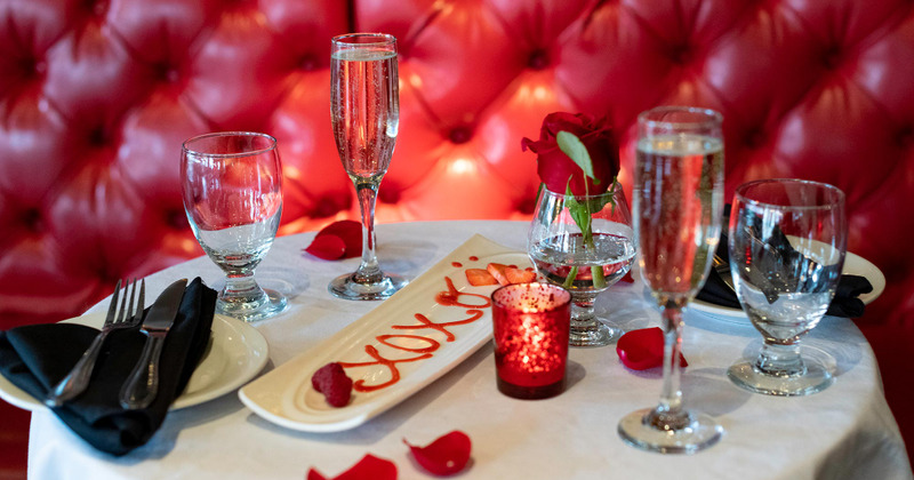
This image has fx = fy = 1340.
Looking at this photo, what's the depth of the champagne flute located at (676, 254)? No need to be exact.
31 inches
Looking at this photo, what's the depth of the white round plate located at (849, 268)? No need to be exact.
41 inches
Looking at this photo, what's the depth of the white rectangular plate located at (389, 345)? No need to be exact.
37 inches
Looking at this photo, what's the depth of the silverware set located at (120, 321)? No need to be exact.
36 inches
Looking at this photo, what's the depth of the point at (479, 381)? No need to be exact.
35 inches
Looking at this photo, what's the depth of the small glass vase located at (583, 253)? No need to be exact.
38 inches
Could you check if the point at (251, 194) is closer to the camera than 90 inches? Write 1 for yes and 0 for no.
1
